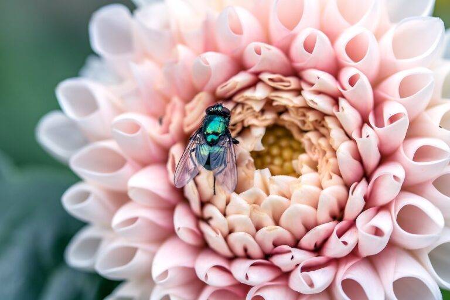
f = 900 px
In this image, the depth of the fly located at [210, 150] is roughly 11.0 cm.
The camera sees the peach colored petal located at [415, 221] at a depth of 10.2 cm.
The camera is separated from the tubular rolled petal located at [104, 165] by 11.4 cm.
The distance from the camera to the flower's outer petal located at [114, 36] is 11.6 cm.
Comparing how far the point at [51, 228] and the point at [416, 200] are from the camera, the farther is the point at [51, 228].
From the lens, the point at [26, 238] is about 12.2 cm away.
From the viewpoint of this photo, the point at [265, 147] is 11.1 cm away.
